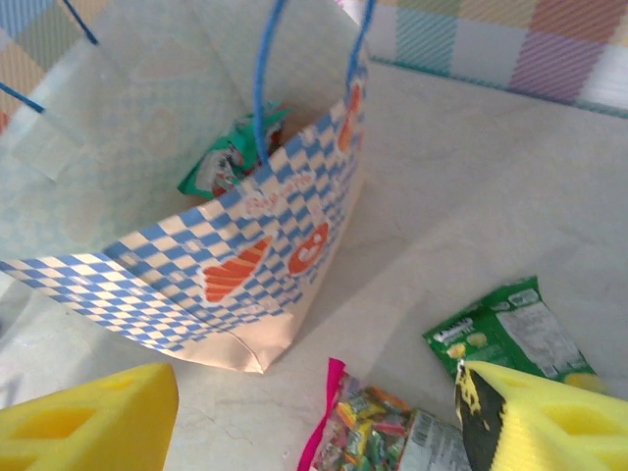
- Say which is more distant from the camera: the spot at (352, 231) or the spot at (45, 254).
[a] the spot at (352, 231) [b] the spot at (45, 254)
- a
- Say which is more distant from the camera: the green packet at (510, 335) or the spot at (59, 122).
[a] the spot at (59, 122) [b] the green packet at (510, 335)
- b
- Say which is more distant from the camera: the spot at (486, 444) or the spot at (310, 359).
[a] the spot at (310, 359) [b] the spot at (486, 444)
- a
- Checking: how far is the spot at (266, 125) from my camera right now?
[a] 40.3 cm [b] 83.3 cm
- a
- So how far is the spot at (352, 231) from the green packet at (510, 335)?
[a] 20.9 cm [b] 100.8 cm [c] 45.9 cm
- a
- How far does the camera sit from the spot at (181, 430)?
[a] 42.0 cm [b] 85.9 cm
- a
